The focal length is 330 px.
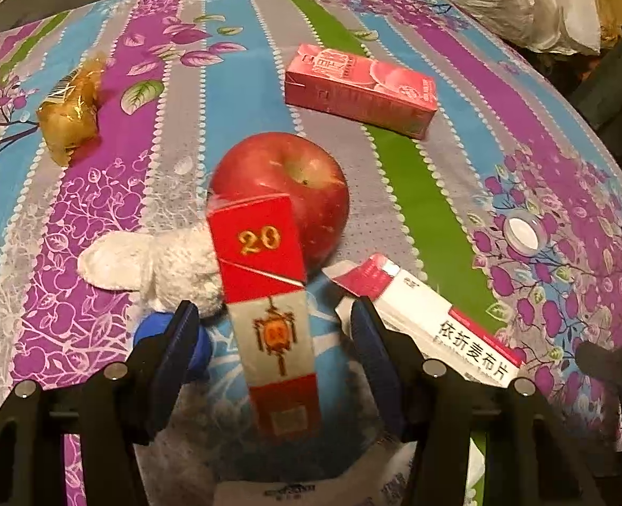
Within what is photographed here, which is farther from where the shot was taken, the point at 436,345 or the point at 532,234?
the point at 532,234

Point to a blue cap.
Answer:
(148, 328)

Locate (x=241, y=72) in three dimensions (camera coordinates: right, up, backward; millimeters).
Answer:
(-65, 176, -278)

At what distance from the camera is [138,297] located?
6.26 inches

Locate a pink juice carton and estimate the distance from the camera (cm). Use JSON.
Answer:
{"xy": [360, 88], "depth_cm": 23.9}

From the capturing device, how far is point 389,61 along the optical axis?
32.1 cm

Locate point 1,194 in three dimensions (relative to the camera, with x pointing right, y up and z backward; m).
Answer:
(-0.252, 0.042, -0.172)

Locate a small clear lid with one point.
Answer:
[523, 229]

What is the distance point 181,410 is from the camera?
0.135m

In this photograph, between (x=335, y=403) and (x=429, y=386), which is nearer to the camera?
(x=429, y=386)

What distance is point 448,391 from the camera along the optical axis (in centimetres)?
7.4

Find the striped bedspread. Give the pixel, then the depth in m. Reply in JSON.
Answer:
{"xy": [7, 248], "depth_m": 0.154}

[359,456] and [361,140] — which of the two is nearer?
[359,456]

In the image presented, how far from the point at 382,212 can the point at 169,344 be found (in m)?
0.166

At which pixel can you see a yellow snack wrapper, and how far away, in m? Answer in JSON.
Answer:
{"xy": [71, 116], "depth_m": 0.186}

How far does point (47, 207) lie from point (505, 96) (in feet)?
1.630

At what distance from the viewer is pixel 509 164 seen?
0.856ft

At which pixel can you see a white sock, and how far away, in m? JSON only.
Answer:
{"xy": [150, 259], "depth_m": 0.144}

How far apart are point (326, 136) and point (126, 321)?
0.647ft

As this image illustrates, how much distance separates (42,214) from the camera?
0.172 meters

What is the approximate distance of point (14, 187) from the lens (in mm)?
177

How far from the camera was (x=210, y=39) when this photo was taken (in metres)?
0.309

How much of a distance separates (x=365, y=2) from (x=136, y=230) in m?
0.531
